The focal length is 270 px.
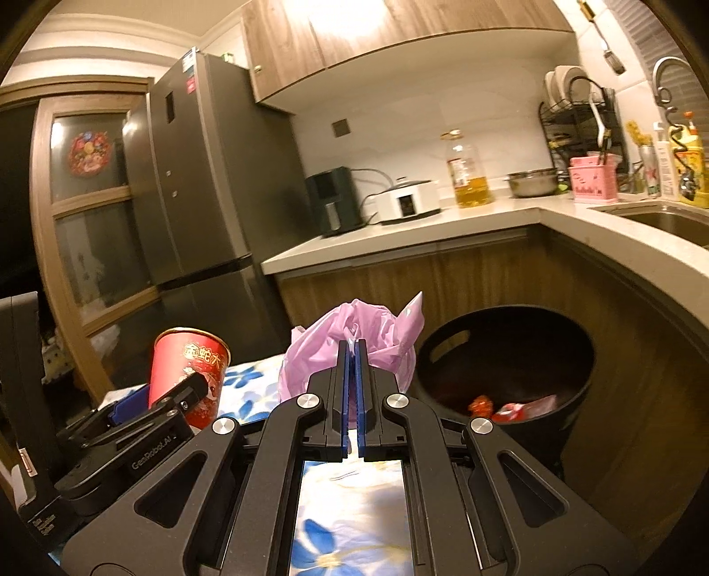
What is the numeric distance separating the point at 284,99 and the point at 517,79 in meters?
1.196

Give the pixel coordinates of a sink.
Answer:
(665,219)

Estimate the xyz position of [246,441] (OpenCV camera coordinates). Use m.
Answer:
(-0.032, 0.049, 0.068)

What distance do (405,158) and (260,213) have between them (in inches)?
29.43

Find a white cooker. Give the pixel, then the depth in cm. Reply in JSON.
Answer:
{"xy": [406, 202], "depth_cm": 100.0}

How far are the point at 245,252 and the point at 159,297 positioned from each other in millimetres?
752

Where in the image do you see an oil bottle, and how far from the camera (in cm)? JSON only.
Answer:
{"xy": [470, 173], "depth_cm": 97.6}

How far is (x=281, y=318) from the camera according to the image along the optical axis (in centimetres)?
105.4

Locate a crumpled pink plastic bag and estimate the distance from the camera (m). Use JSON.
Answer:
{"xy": [350, 330], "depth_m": 0.144}

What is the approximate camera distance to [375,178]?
4.273 ft

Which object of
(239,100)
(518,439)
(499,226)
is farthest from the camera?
(239,100)

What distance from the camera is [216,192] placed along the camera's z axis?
2.713 ft

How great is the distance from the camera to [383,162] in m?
1.272

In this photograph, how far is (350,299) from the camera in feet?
3.136

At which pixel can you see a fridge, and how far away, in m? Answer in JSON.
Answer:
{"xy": [200, 177], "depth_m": 0.828}

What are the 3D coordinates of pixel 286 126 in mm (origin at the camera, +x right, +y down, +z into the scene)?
(-354, -849, 1273)

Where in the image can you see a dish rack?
(576, 120)

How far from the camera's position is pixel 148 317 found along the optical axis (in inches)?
46.66

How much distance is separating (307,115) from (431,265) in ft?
3.685

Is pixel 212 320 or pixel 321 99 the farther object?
pixel 321 99

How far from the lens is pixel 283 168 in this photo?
1.220m

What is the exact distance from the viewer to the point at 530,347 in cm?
33.6

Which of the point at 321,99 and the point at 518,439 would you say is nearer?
the point at 518,439
